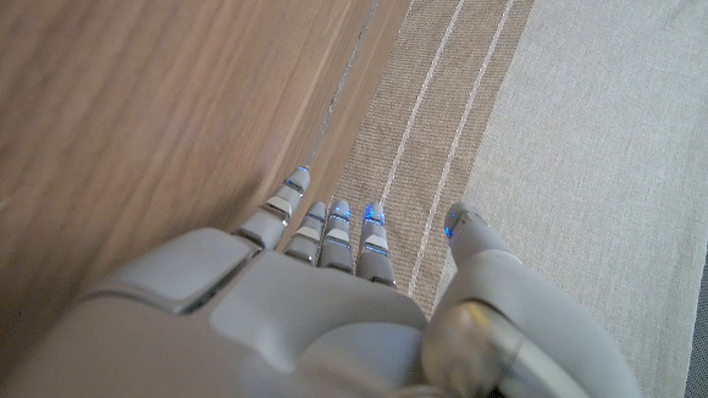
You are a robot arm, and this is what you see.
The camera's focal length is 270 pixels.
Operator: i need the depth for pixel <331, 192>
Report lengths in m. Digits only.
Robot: 0.505
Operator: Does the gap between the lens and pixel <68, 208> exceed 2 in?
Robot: Yep.
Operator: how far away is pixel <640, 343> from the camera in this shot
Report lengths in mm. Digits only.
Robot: 547
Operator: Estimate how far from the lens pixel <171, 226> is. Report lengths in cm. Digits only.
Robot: 12.9
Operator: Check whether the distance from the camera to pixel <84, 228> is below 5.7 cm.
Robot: Nope.
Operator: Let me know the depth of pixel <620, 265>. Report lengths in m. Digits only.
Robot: 0.571
